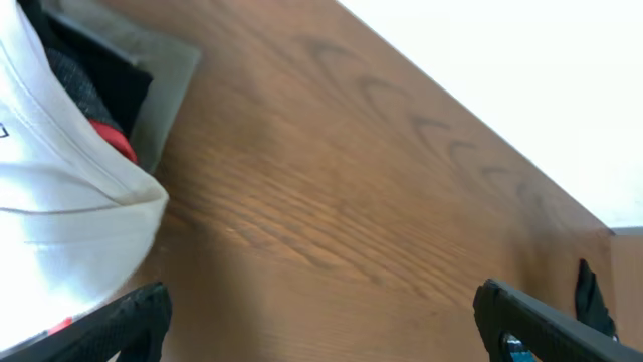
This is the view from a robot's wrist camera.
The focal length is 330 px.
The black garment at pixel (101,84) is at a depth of 216 mm.
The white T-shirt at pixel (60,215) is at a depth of 167 mm.
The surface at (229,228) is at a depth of 307 mm.
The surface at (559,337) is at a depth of 64 mm.
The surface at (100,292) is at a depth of 179 mm.
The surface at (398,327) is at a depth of 410 mm.
